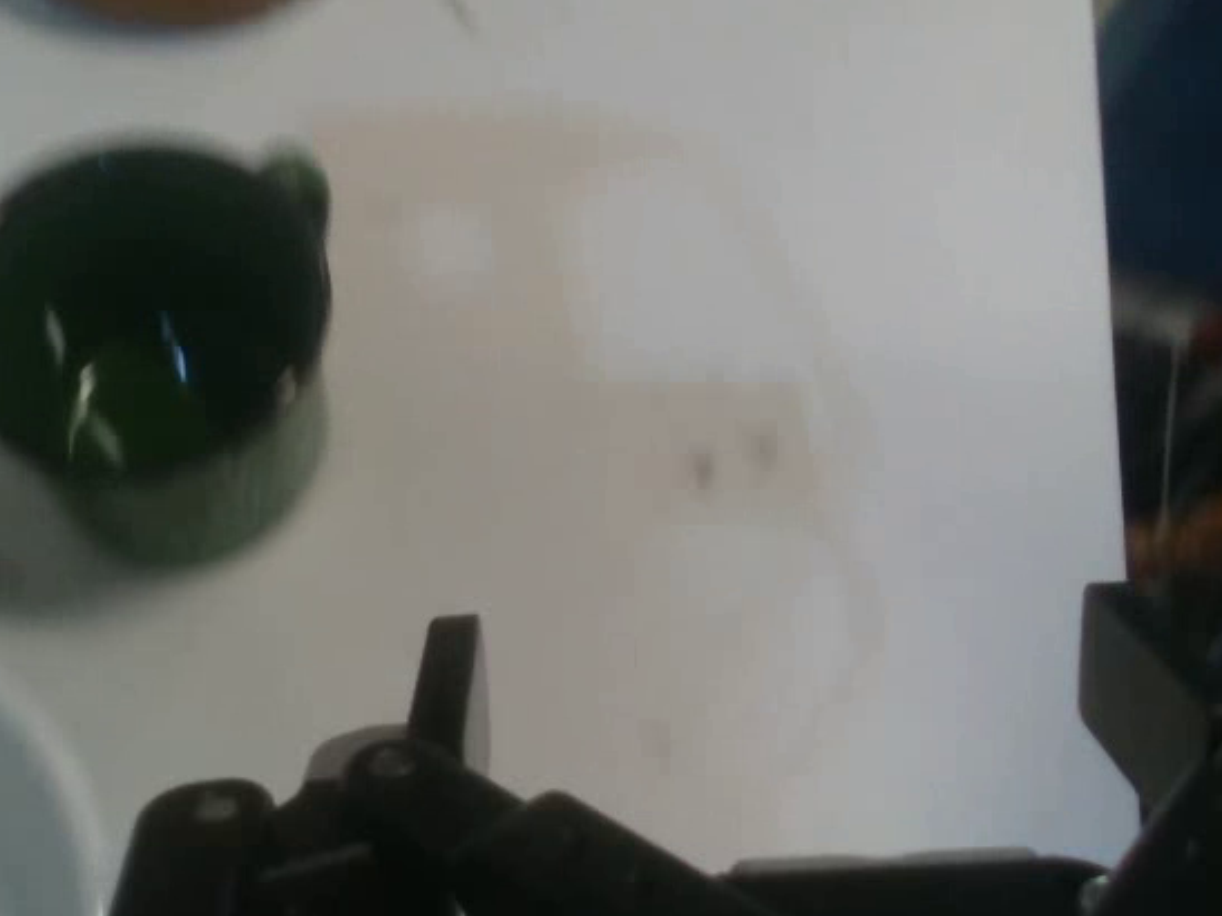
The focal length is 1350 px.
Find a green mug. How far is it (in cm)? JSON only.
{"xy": [132, 307], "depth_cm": 36.6}
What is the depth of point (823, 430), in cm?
41.4
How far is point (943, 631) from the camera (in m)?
0.387
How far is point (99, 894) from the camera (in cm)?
32.2
